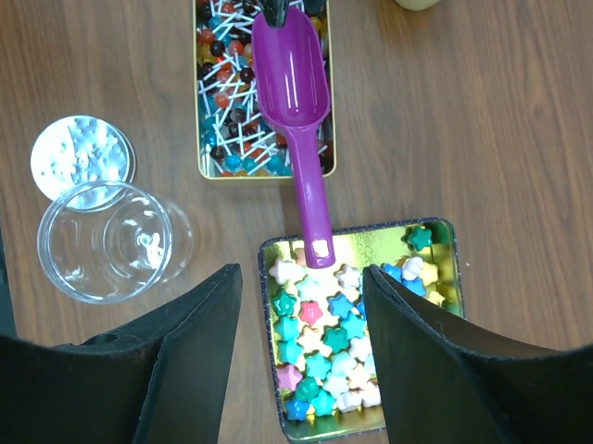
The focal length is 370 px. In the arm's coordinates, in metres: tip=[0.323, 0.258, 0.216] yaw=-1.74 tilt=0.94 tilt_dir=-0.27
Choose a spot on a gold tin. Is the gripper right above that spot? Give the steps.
Gold tin: at (361, 247)
Where the gripper would land: (275, 258)
Gap right in the image ≈ 0.083 m
Gap up in the image ≈ 0.010 m
Image right, in the arm's axes = (cos(yaw), sin(yaw)) = (cos(-1.74), sin(-1.74)) = (-0.168, -0.986)
Image up, in the arm's axes = (-sin(yaw), cos(yaw)) = (0.986, -0.168)
Move = gap right · image right + gap up · image up = 0.083 · (-0.168, -0.986) + 0.010 · (0.986, -0.168) = (-0.004, -0.084) m
Target = tip + move = (0.323, 0.258) + (-0.004, -0.084) = (0.319, 0.174) m
Length of the move = √((-0.004)² + (-0.084)²) = 0.084 m
Lined up (within 0.02 m)? 0.084 ≥ 0.02, so no
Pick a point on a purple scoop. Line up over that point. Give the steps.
Purple scoop: at (293, 92)
Where the gripper would land: (275, 258)
Gap right in the image ≈ 0.013 m
Gap up in the image ≈ 0.139 m
Image right, in the arm's axes = (cos(yaw), sin(yaw)) = (cos(-1.74), sin(-1.74)) = (-0.168, -0.986)
Image up, in the arm's axes = (-sin(yaw), cos(yaw)) = (0.986, -0.168)
Move = gap right · image right + gap up · image up = 0.013 · (-0.168, -0.986) + 0.139 · (0.986, -0.168) = (0.135, -0.036) m
Target = tip + move = (0.323, 0.258) + (0.135, -0.036) = (0.458, 0.222) m
Length of the move = √(0.135² + (-0.036)²) = 0.140 m
Lined up before the move (within 0.02 m)? 0.140 ≥ 0.02, so no
